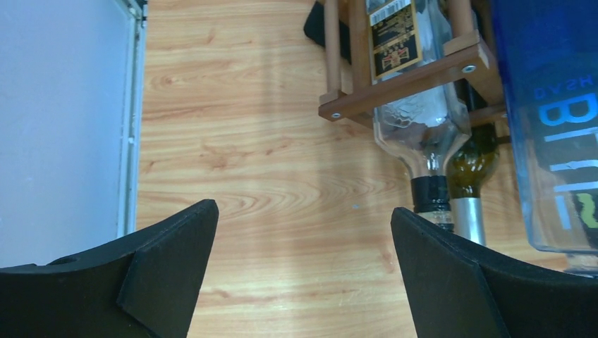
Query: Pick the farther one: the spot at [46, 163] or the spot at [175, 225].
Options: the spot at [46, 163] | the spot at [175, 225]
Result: the spot at [46, 163]
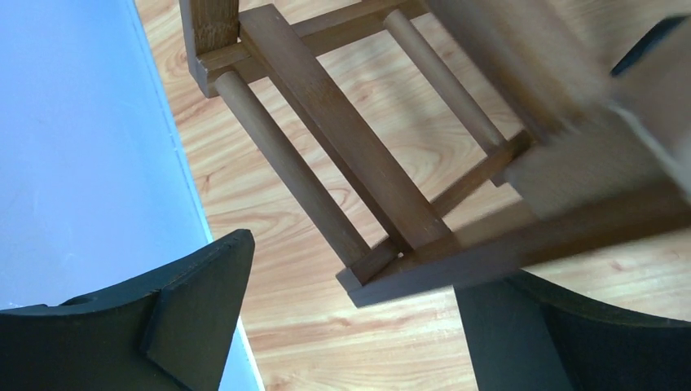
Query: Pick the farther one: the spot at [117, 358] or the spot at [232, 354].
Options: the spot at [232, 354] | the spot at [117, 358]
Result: the spot at [232, 354]
